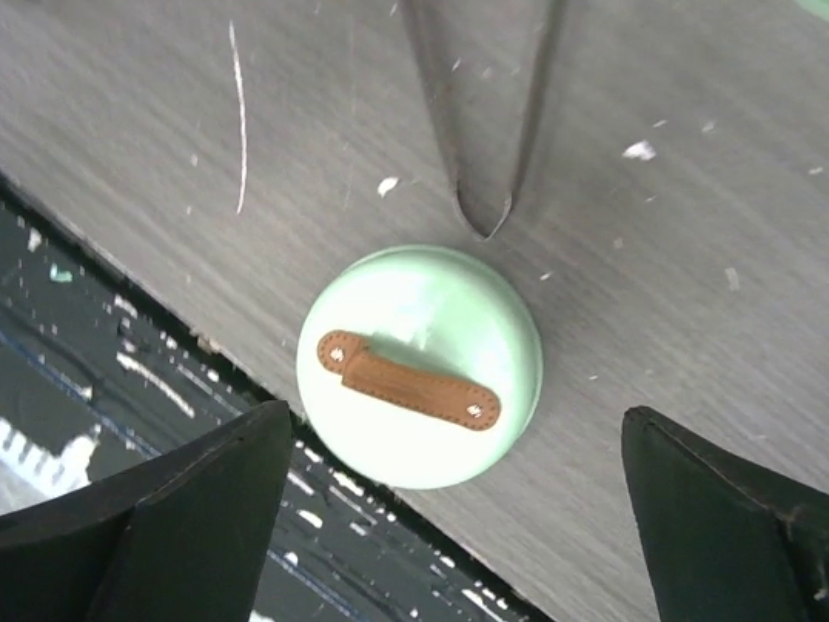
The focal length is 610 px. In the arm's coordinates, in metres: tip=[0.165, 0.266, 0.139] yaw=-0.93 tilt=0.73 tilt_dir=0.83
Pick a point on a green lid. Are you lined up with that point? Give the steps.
Green lid: at (443, 327)
Spot straight below the gripper: (500, 349)
Offset right in the picture ≈ -0.023 m
Offset up in the picture ≈ 0.009 m
Picture right, in the arm's axes = (cos(yaw), sin(yaw)) = (cos(-0.93), sin(-0.93)) = (0.598, -0.802)
Picture up, in the arm's axes = (-sin(yaw), cos(yaw)) = (0.802, 0.598)
Move = offset right * picture right + offset up * picture up = -0.023 * (0.598, -0.802) + 0.009 * (0.802, 0.598) = (-0.007, 0.024) m
Goal = tip + move = (0.165, 0.266) + (-0.007, 0.024) = (0.158, 0.290) m
Length of the move = sqrt((-0.007)^2 + 0.024^2) = 0.025 m
Lined up (within 0.02 m)? 0.025 >= 0.02, so no
